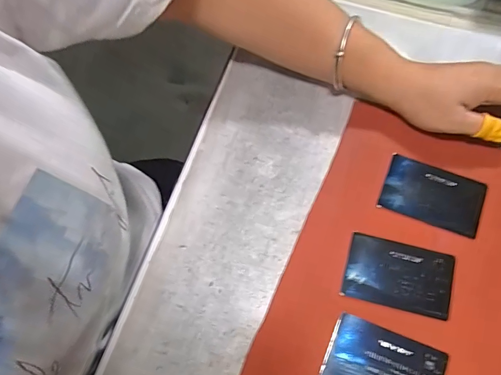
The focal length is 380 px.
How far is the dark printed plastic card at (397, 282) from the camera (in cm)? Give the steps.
Endpoints: (346, 263), (451, 290)
Actual size ≈ 8.5 cm
Size in pixels = √((451 − 346)² + (290 − 263)²) = 108 px
Distance = focal length × actual size ÷ size in pixels = 380 × 8.5 ÷ 108 = 29.9 cm
